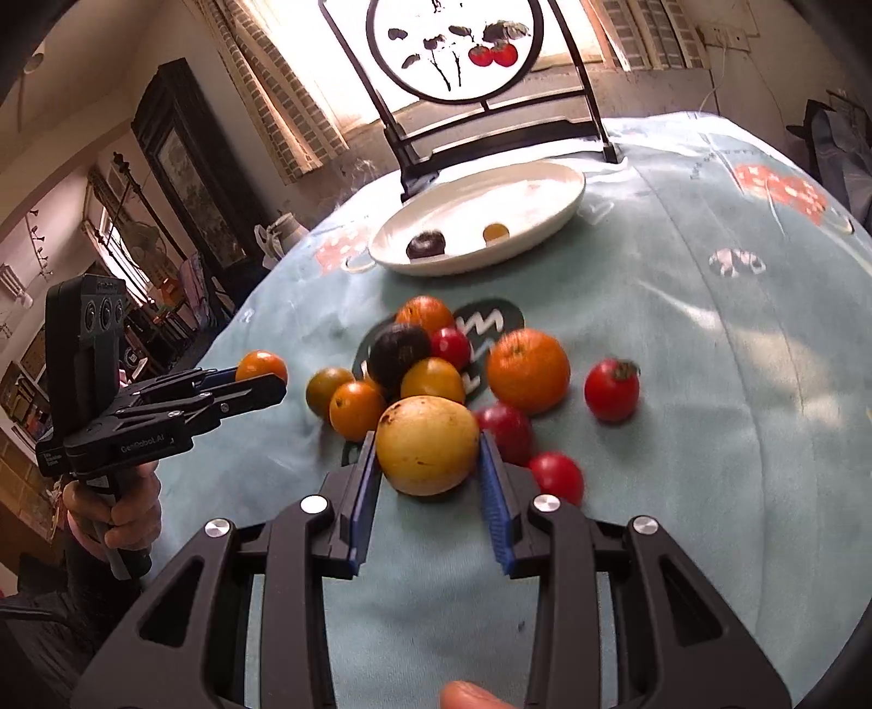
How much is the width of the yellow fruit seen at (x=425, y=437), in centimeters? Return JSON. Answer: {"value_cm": 3.4}
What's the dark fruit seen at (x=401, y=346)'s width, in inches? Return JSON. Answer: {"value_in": 1.1}
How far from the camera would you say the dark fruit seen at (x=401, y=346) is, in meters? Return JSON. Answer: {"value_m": 0.194}
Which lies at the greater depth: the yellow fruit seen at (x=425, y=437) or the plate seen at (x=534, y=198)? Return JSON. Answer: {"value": "plate"}
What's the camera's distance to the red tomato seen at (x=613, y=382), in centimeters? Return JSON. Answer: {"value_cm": 14.1}
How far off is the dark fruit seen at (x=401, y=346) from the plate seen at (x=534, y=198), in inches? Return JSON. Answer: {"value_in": 11.0}
